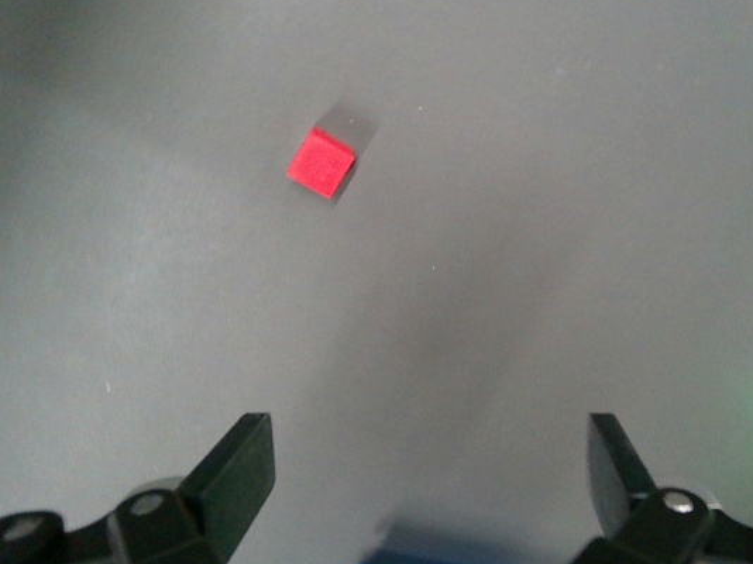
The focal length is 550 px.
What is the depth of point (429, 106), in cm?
41.9
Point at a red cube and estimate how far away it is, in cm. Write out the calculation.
Position in the image: (320, 165)
Opposite edges: (308, 187), (336, 138)
Size in the image = √((336 - 308)² + (187 - 138)²) = 56 px
Physical size ≈ 4.1 cm
Distance from the camera = focal length · physical size / size in the image = 550 · 4.1 / 56 = 40.3 cm
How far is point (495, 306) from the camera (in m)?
0.483
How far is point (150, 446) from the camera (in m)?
0.468
